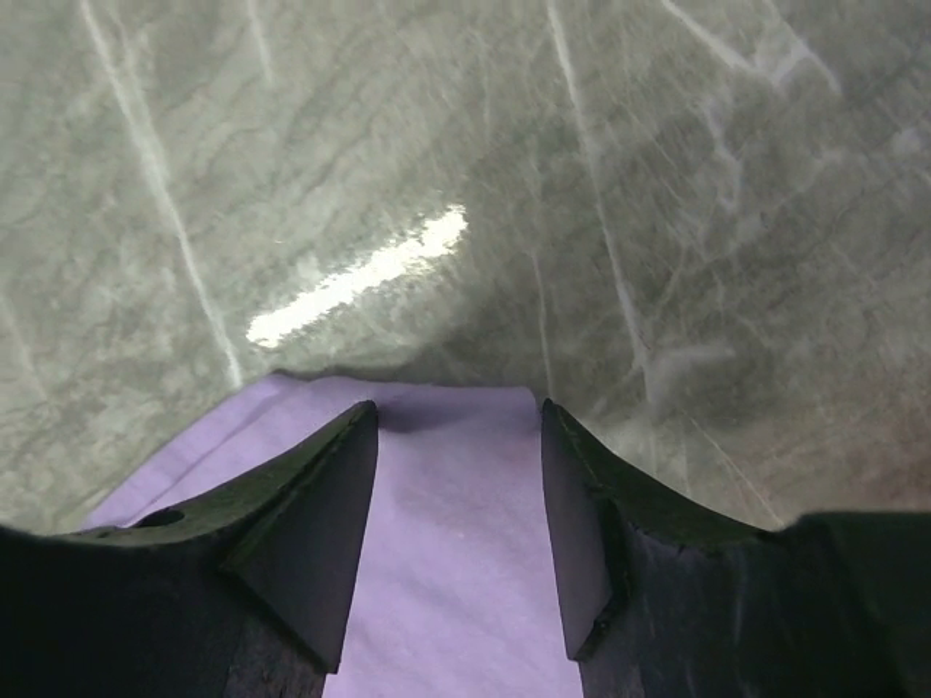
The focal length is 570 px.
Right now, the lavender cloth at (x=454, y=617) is 0.08 metres from the gripper tips.
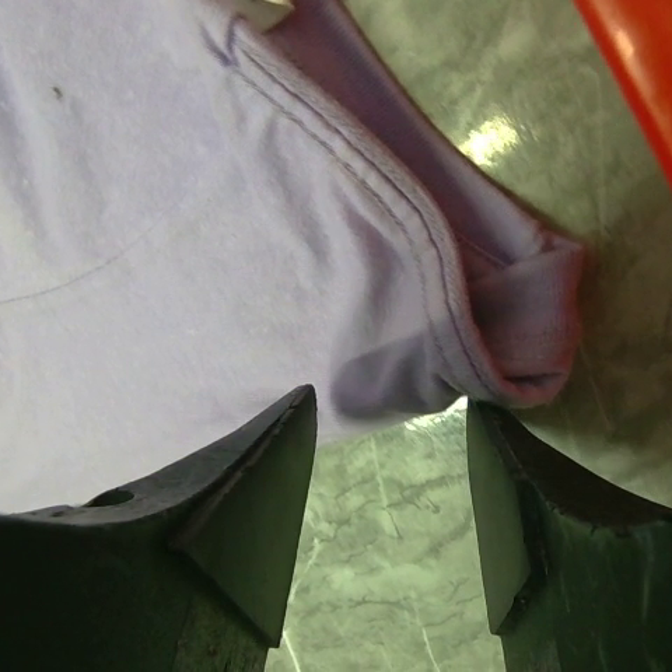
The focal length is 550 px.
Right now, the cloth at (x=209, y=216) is 0.08 metres from the gripper tips.
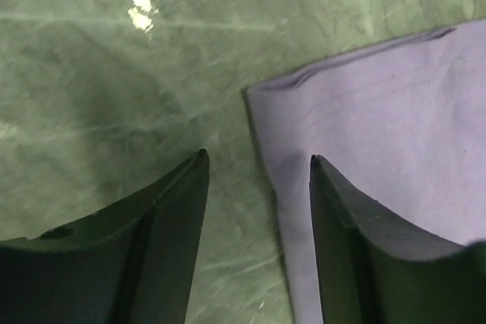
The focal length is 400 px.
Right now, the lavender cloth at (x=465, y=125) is 0.13 metres from the gripper tips.
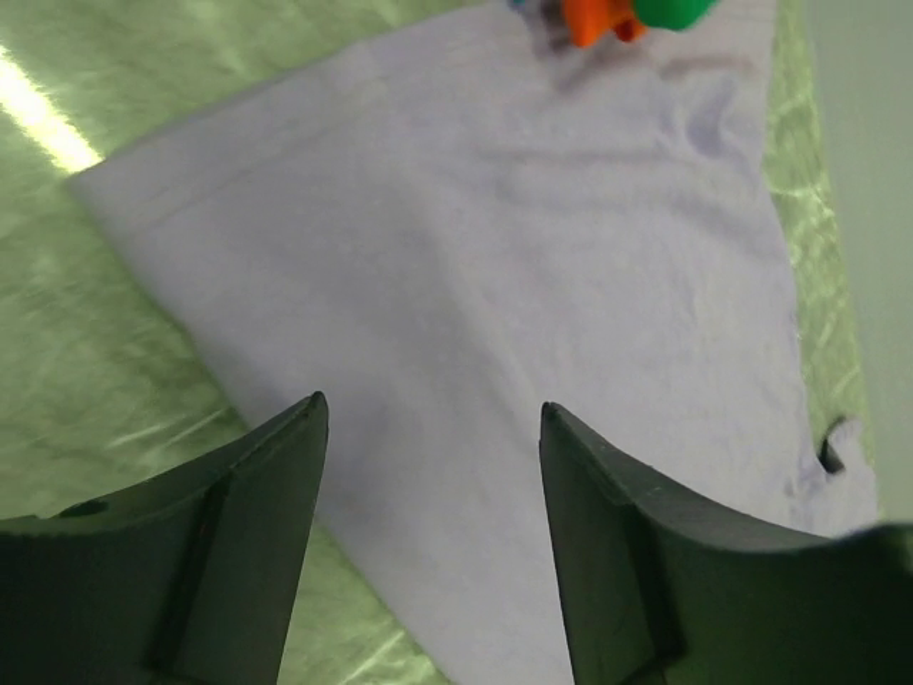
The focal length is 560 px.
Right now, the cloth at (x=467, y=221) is 0.11 metres from the gripper tips.
